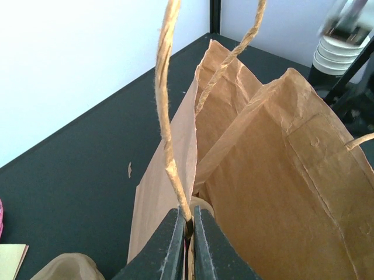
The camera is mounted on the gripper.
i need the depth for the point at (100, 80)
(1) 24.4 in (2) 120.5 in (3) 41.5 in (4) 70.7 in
(1) 24.4 in
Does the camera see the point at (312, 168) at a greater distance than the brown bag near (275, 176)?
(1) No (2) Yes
(1) No
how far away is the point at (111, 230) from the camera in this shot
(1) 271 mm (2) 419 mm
(2) 419 mm
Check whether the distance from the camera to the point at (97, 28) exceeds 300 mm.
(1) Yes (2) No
(1) Yes
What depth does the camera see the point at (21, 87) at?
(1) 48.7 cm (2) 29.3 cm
(1) 48.7 cm
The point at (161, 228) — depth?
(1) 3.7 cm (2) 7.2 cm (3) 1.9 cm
(2) 7.2 cm
